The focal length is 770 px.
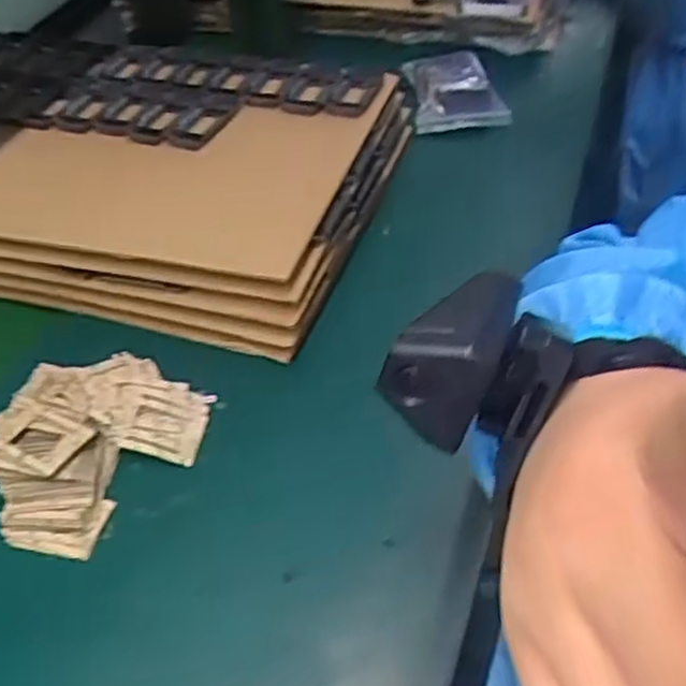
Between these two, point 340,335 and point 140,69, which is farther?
point 140,69

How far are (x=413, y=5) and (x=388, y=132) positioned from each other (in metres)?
0.24

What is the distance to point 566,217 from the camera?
0.72 m

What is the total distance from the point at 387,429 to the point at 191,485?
0.433 ft

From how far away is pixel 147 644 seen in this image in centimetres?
41.0

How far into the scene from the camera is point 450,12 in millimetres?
789

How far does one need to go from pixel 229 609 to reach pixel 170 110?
0.44m

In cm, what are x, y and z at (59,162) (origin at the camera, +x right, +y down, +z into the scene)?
(-23.0, -14.6, 62.5)

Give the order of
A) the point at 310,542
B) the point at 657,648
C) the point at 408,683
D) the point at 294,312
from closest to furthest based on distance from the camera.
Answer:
the point at 657,648 → the point at 408,683 → the point at 310,542 → the point at 294,312

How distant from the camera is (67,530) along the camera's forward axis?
45.6cm

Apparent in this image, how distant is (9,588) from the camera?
0.43 meters

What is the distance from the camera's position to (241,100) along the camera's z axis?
26.07 inches

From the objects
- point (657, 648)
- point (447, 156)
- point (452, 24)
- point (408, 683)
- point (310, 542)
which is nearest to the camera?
point (657, 648)

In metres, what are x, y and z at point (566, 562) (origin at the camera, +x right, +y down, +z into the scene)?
(0.047, 0.046, 0.162)

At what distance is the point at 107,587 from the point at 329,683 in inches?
5.44

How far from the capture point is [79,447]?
481 millimetres

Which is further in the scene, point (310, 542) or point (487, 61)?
point (487, 61)

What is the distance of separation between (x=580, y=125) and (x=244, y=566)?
21.52 inches

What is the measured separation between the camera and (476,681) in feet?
1.52

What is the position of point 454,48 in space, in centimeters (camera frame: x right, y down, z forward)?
(11.6, -30.5, 79.9)

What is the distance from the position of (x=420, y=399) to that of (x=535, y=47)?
69.8 centimetres

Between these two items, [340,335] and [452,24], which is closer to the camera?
[340,335]

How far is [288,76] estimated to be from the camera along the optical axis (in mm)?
686
